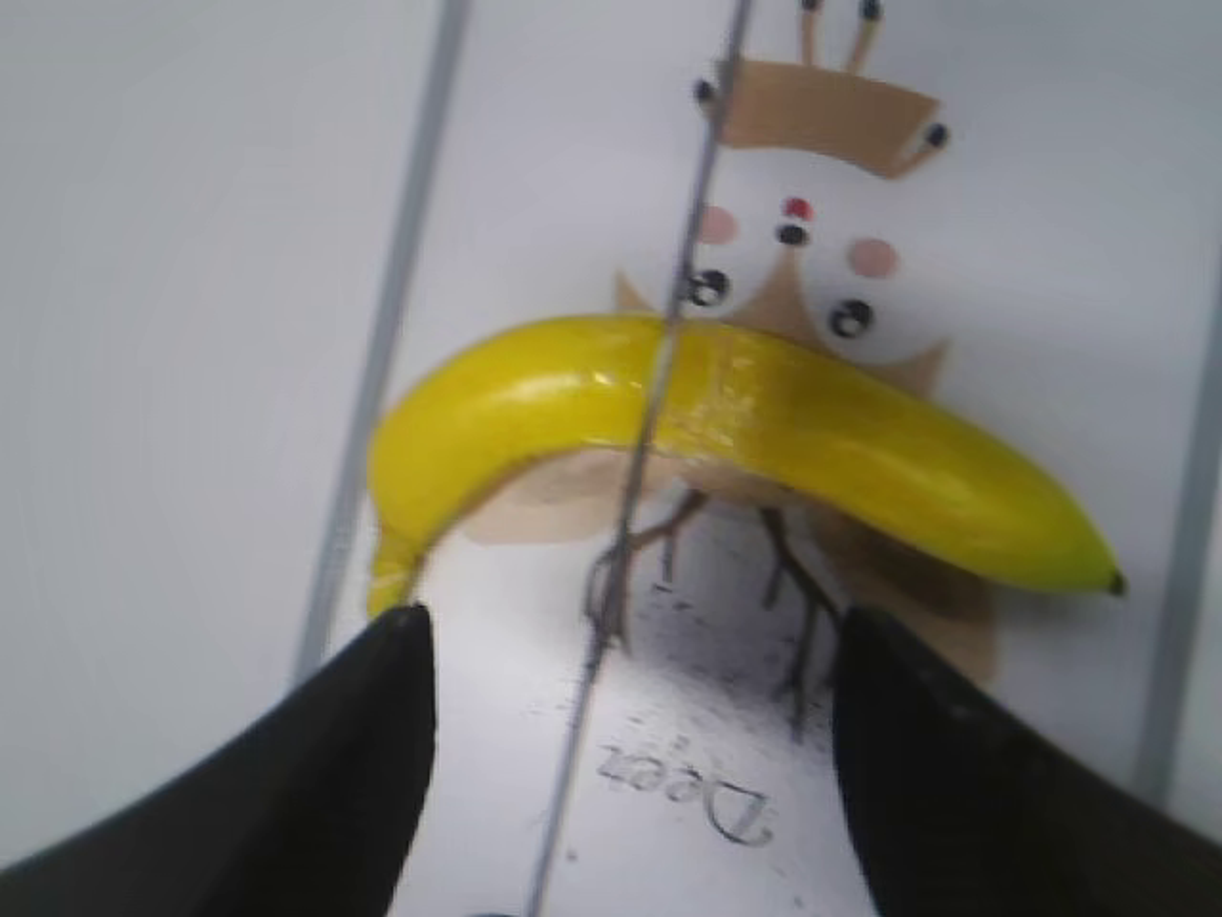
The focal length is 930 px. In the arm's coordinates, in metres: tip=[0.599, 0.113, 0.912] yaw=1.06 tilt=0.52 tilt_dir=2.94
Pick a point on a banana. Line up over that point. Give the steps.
Banana: pixel (804, 430)
Spot straight below the gripper: (713, 618)
Error right in the image ≈ 0.024 m
Error up in the image ≈ 0.047 m
Image right, in the arm's axes = (cos(yaw), sin(yaw)) = (cos(1.06), sin(1.06)) = (0.489, 0.872)
Image up, in the arm's axes = (-sin(yaw), cos(yaw)) = (-0.872, 0.489)
Move = error right × image right + error up × image up = 0.024 × (0.489, 0.872) + 0.047 × (-0.872, 0.489) = (-0.029, 0.044) m
Target = tip + move = (0.599, 0.113) + (-0.029, 0.044) = (0.570, 0.157) m
Distance to move = √((-0.029)² + 0.044²) = 0.053 m
Lined up before moving (within 0.02 m)? 0.053 ≥ 0.02, so no
